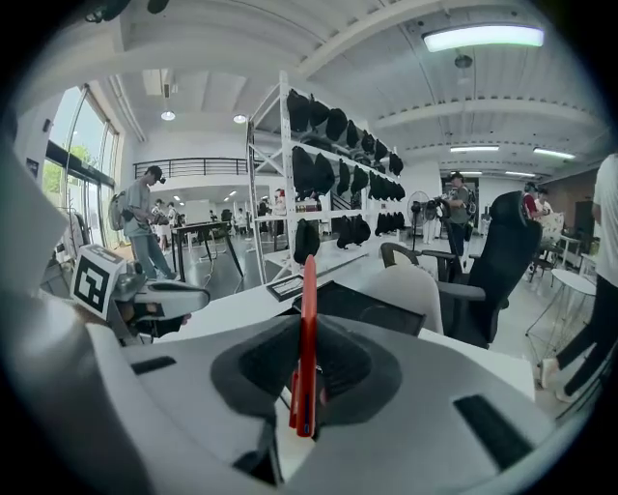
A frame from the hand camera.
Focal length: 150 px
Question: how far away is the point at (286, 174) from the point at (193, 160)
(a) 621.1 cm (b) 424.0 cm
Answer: a

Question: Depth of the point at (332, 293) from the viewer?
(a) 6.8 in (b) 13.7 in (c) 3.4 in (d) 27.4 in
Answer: b

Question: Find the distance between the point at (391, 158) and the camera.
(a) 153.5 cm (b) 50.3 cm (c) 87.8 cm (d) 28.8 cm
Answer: a

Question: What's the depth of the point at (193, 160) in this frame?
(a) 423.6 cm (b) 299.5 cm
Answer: a

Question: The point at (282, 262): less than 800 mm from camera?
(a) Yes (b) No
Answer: b

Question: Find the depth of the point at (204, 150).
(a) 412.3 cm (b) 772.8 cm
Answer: a

